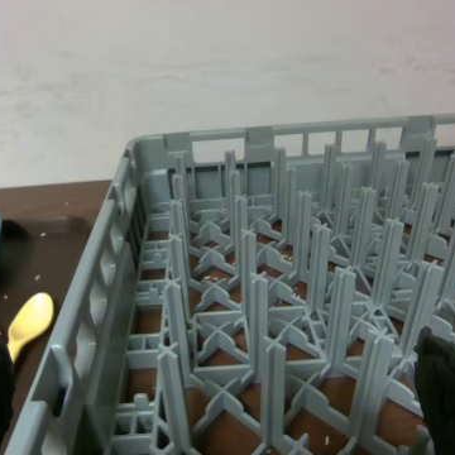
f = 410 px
Q: Which side would I find the grey rack seen at (x=287, y=259) on relative to my fingers, left or right?
A: Right, judging by the image.
Q: How far does the grey rack seen at (x=287, y=259) lie from the point of view of this shot? (in millimetres)
A: 402 mm.
